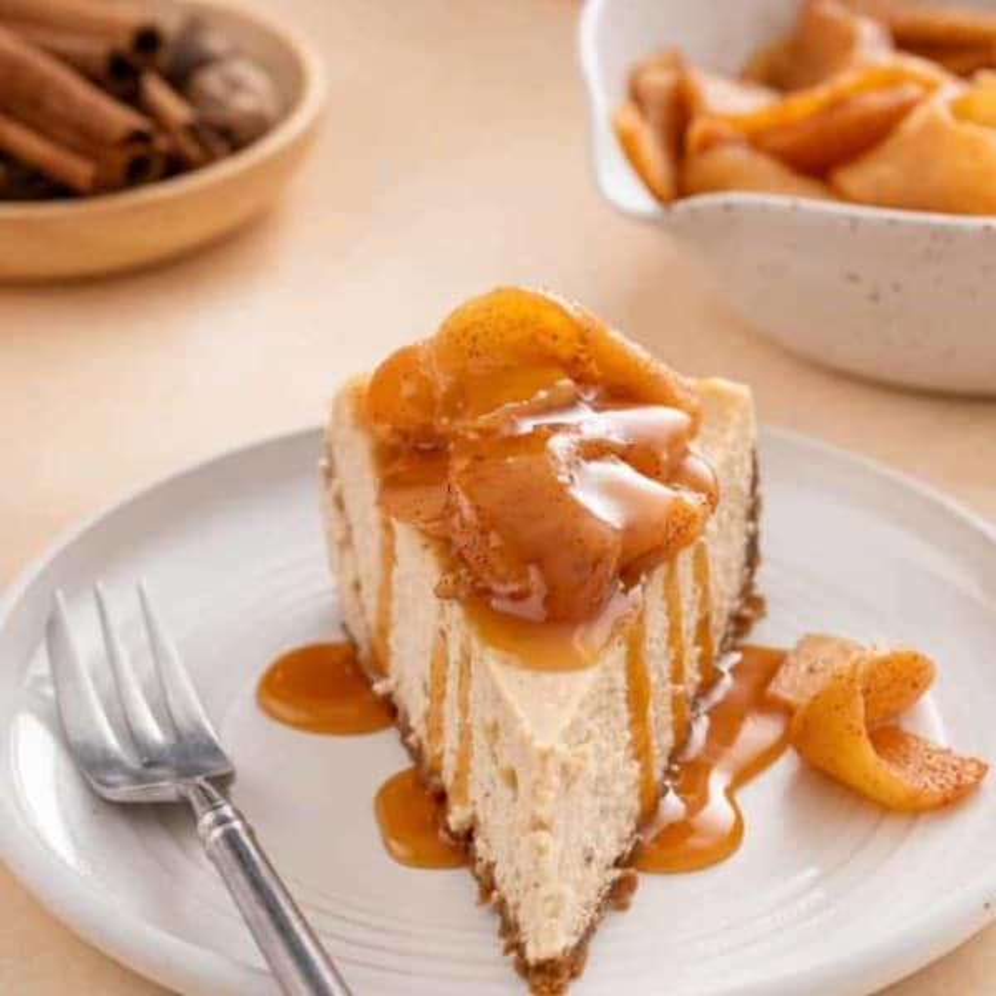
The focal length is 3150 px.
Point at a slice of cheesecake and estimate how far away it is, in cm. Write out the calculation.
Location: (563, 634)
Edge pixels: (523, 291), (558, 988)
Size in the image = sqrt((558 - 523)^2 + (988 - 291)^2) = 698 px
True size: about 11.7 cm
Distance from the camera = focal length * true size / size in the image = 3150 * 11.7 / 698 = 52.8 cm
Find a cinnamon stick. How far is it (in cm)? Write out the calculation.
Location: (173, 117)
Edge pixels: (143, 73), (203, 163)
Size in the image = sqrt((203 - 143)^2 + (163 - 73)^2) = 108 px
True size: about 2.6 cm
Distance from the camera = focal length * true size / size in the image = 3150 * 2.6 / 108 = 75.8 cm
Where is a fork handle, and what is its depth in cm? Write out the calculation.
Location: (263, 898)
Edge pixels: (193, 782), (322, 995)
Size in the image = sqrt((322 - 193)^2 + (995 - 782)^2) = 249 px
True size: about 3.9 cm
Distance from the camera = focal length * true size / size in the image = 3150 * 3.9 / 249 = 49.3 cm
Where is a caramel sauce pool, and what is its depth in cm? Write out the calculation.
Location: (719, 771)
Edge pixels: (669, 870), (777, 651)
Size in the image = sqrt((777 - 669)^2 + (870 - 651)^2) = 244 px
True size: about 4.2 cm
Distance from the camera = focal length * true size / size in the image = 3150 * 4.2 / 244 = 54.2 cm
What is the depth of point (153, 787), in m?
0.531
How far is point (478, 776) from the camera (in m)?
0.523
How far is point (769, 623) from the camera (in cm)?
58.7
